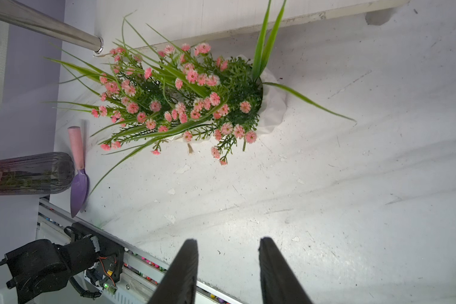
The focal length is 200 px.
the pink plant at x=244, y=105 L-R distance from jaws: 1.5 cm right
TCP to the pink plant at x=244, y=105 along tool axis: 11.1 cm
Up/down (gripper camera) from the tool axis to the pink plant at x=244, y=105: up
